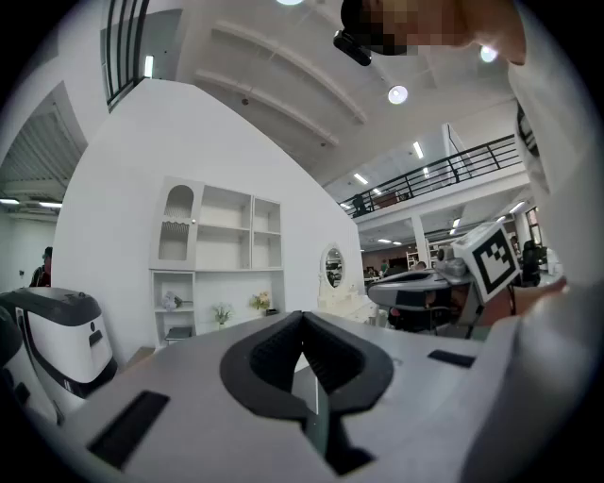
In the depth comparison of pixel (336, 171) and pixel (361, 216), the closer one is pixel (361, 216).
The direct distance between pixel (336, 171) and pixel (262, 298) works out to 5.50 metres.
Looking at pixel (400, 258) and pixel (262, 298), the camera sits closer to pixel (262, 298).
Pixel (275, 235) lies at roughly 1.29 metres from the camera.
The photo places pixel (230, 291) at a depth of 1.14 metres.
The straight-line distance between pixel (275, 235) and pixel (426, 263) is 3.79 metres.
The distance from pixel (361, 216) to pixel (400, 258) is 2.92 metres.
